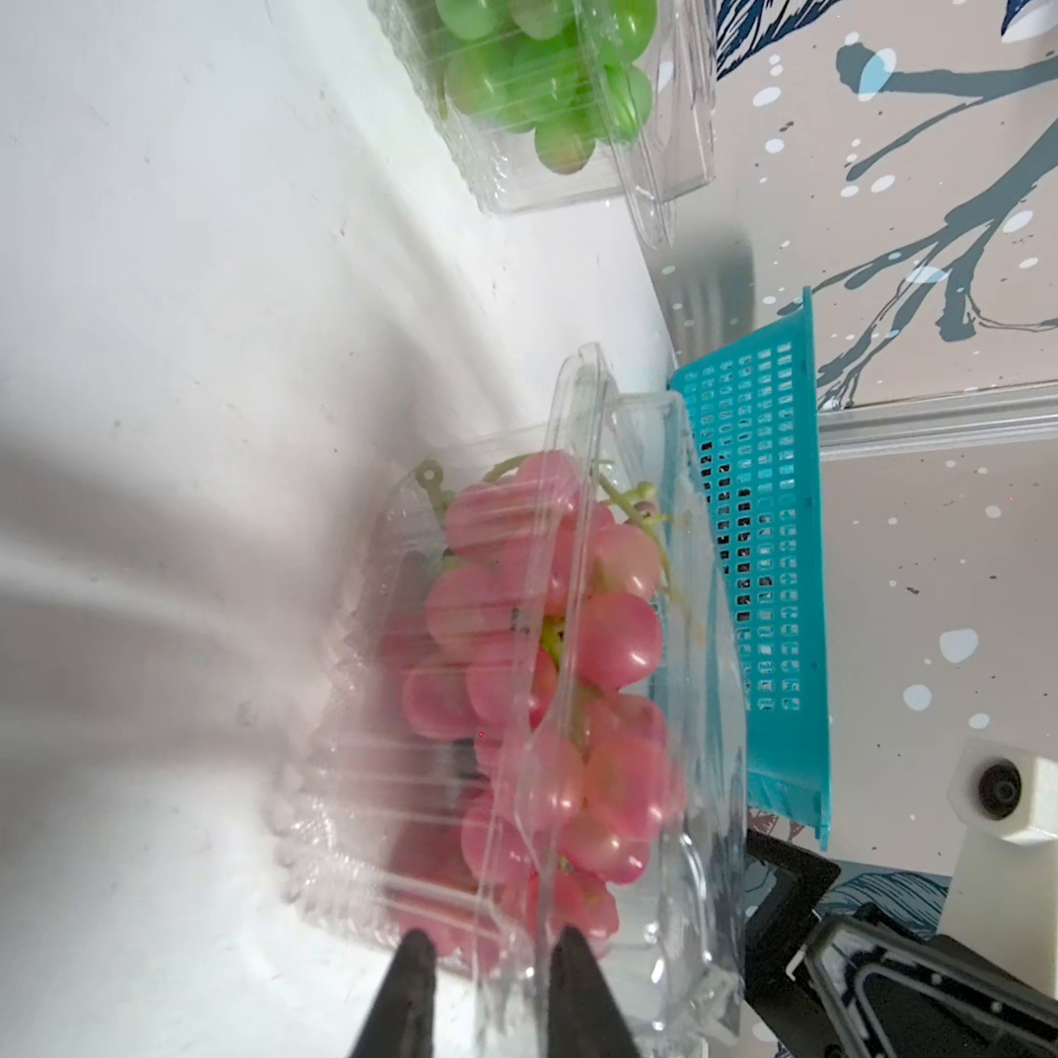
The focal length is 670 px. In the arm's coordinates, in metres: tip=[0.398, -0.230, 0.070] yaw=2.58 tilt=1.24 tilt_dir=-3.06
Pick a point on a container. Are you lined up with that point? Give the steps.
Container: pixel (567, 92)
Spot straight below the gripper: (206, 905)
Error right in the picture ≈ 0.063 m
Error up in the picture ≈ 0.183 m
Picture right, in the arm's axes = (cos(yaw), sin(yaw)) = (cos(2.58), sin(2.58)) = (-0.846, 0.533)
Picture up, in the arm's axes = (-sin(yaw), cos(yaw)) = (-0.533, -0.846)
Move = error right · picture right + error up · picture up = 0.063 · (-0.846, 0.533) + 0.183 · (-0.533, -0.846) = (-0.151, -0.121) m
Goal = tip + move = (0.398, -0.230) + (-0.151, -0.121) = (0.247, -0.351) m
Distance to move = √((-0.151)² + (-0.121)²) = 0.193 m
Lined up (within 0.02 m)? 0.193 ≥ 0.02, so no
